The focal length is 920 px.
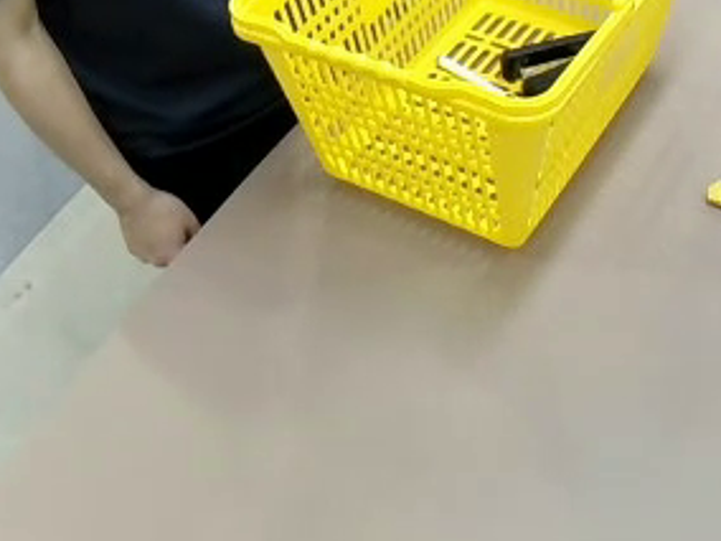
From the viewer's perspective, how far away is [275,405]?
66.1 cm

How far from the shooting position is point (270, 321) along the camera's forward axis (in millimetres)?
706

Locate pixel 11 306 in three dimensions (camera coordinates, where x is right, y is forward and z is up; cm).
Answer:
(-76.9, 193.2, -6.1)

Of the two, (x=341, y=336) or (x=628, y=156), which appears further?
(x=628, y=156)

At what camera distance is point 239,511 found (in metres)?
0.613

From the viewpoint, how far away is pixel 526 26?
2.866 feet

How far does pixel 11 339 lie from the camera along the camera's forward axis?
1874mm

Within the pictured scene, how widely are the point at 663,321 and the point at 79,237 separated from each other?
1.622 metres

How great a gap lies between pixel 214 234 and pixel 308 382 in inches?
6.74

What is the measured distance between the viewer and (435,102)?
1.918 feet

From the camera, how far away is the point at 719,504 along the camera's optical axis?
56.8cm

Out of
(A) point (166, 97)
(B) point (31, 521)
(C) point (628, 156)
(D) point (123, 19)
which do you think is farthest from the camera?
(A) point (166, 97)

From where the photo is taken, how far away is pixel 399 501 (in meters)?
0.602

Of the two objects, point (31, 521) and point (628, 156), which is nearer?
point (31, 521)

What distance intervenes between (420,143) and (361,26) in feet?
0.572

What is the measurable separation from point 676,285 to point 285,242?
31.3 centimetres

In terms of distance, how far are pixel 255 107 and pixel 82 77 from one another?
7.38 inches

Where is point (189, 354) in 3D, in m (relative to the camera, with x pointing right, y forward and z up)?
(-0.132, 0.697, -0.062)

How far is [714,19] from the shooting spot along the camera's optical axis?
871 millimetres

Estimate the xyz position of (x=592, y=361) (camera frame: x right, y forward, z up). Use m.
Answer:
(0.167, 0.647, -0.064)

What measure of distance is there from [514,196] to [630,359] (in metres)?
0.145

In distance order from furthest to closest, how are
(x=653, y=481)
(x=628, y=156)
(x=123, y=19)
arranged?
(x=123, y=19)
(x=628, y=156)
(x=653, y=481)

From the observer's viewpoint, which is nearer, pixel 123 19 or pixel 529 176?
pixel 529 176
